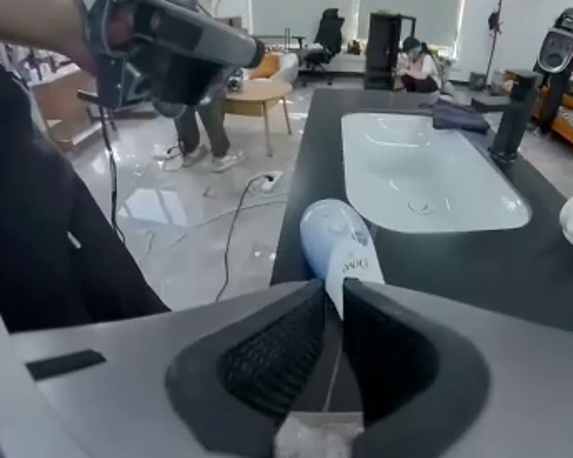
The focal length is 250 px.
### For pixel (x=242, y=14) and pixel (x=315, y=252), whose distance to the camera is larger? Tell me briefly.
Pixel (x=242, y=14), I'd say.

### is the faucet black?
yes, it's black

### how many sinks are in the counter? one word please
one

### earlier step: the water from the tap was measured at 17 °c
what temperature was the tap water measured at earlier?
17 °c

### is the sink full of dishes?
no, there are no dishes in it

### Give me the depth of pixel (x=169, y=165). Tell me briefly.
Its depth is about 72.0 in.

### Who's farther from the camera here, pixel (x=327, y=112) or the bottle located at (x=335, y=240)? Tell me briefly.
That's pixel (x=327, y=112).

